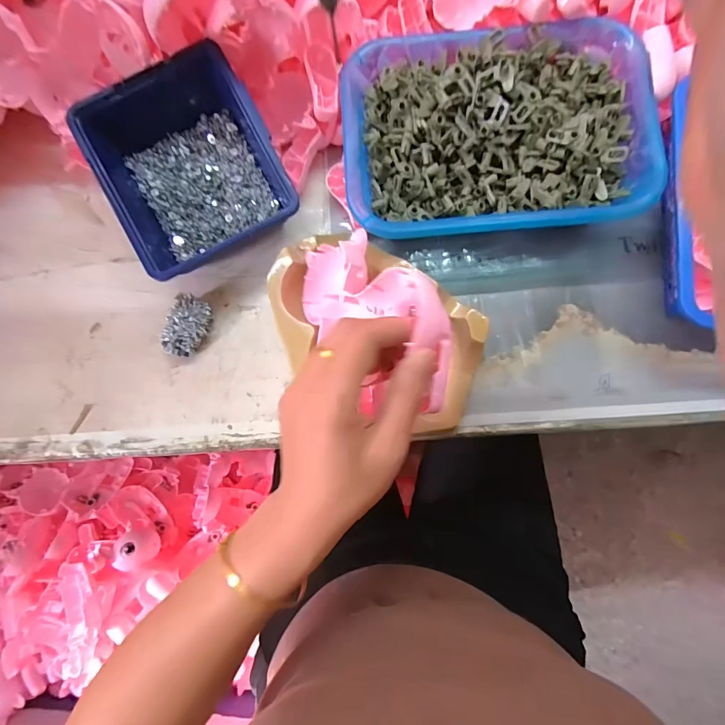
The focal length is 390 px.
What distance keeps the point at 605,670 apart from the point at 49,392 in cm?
120.1

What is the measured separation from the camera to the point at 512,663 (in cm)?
22.0

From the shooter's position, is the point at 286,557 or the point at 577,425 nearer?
the point at 286,557

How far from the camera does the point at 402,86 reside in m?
0.342

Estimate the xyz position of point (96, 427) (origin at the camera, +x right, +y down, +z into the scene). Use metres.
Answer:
(-0.250, 0.062, 0.367)

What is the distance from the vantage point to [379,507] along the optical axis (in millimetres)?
537

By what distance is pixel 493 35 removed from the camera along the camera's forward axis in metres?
0.339

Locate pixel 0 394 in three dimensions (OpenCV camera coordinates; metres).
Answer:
(-0.349, 0.032, 0.380)

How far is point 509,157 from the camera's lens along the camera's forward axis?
1.124 ft

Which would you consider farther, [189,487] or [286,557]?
[189,487]

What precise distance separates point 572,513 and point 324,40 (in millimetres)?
1058

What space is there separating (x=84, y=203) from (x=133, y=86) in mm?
131

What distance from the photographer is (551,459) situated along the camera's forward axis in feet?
3.197

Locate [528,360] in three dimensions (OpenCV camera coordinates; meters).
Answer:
(0.152, 0.000, 0.353)

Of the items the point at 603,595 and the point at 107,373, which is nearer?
the point at 107,373

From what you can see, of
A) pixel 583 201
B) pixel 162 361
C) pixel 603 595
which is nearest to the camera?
pixel 583 201

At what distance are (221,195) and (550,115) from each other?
0.975 ft

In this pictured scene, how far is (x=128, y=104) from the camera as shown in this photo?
348 millimetres

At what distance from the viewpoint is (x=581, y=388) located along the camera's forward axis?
34.6 cm

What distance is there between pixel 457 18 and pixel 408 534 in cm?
56.5

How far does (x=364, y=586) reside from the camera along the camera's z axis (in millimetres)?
373

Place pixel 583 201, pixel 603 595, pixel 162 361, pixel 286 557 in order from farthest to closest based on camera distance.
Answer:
pixel 603 595 → pixel 162 361 → pixel 583 201 → pixel 286 557

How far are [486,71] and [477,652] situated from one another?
42.3 cm
